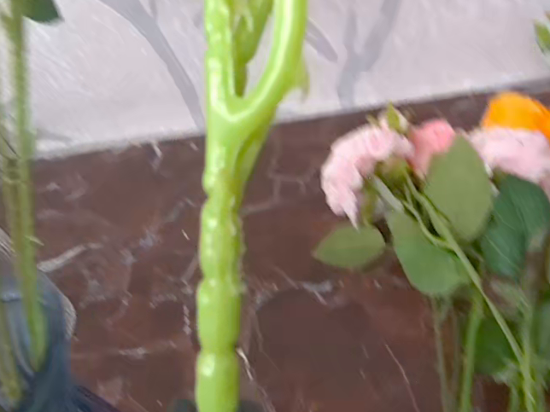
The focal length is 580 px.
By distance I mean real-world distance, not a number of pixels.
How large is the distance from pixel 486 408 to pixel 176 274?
11.67 inches

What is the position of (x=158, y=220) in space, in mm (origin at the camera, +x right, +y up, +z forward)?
(-135, -12, 650)

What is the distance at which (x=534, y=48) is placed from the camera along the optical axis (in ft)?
1.905

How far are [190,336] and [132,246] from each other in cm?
15.2

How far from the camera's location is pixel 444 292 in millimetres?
411

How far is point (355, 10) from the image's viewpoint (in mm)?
600

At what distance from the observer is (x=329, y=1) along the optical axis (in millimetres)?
599

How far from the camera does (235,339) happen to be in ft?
0.268

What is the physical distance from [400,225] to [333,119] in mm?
249

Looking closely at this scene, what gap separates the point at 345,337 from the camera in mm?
473

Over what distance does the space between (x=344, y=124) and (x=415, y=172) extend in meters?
0.183

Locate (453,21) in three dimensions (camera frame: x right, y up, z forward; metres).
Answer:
(0.176, 0.176, 0.582)

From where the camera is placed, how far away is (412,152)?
46.0 centimetres

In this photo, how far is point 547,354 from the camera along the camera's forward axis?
371 mm

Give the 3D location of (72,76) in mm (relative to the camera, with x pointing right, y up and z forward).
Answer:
(-292, 172, 776)

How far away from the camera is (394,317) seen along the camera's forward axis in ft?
1.540
